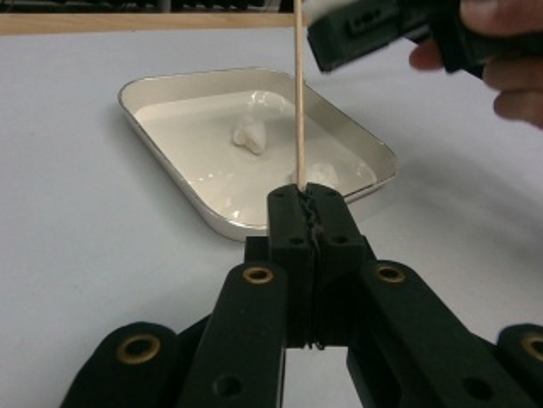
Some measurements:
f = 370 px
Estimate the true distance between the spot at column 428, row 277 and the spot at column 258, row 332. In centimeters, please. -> roughly 17.5 cm
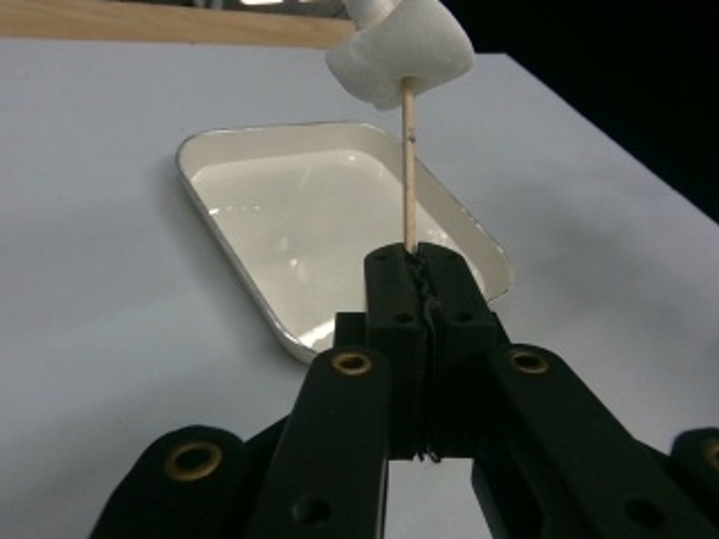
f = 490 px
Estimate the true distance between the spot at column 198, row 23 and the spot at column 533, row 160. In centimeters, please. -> roughly 30.7 cm
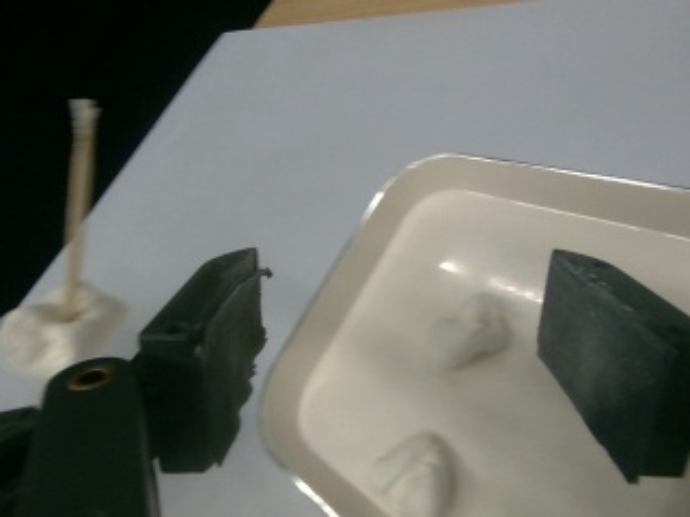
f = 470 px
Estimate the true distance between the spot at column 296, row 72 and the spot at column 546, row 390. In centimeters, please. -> roughly 29.7 cm
